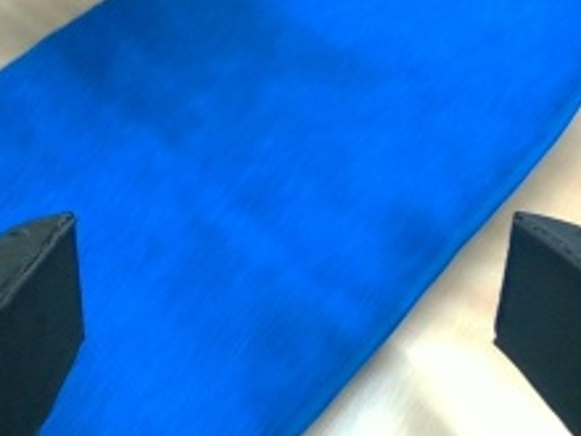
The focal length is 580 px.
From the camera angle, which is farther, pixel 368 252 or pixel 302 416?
pixel 368 252

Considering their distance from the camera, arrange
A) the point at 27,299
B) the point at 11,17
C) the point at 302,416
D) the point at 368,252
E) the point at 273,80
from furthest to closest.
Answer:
the point at 11,17
the point at 273,80
the point at 368,252
the point at 302,416
the point at 27,299

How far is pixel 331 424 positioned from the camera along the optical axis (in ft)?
0.450

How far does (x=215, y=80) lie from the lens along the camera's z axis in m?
0.189

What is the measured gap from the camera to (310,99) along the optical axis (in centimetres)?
18.5

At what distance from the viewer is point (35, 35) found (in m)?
0.206

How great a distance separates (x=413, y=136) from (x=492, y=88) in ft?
0.102

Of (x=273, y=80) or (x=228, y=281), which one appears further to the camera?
(x=273, y=80)

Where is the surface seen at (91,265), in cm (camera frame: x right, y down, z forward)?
(-5.5, 1.3, 15.4)

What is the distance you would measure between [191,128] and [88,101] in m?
0.038

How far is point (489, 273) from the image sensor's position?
15.6 cm

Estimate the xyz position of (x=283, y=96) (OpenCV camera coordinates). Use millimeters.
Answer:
(-2, -39, 185)

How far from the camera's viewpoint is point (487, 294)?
15.3 cm

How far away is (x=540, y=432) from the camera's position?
0.136 metres

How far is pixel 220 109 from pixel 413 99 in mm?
61

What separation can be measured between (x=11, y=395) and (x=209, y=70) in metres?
0.141

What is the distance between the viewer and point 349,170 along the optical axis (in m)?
0.171

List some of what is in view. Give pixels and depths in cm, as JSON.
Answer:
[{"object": "towel", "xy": [252, 130], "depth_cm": 17.9}]
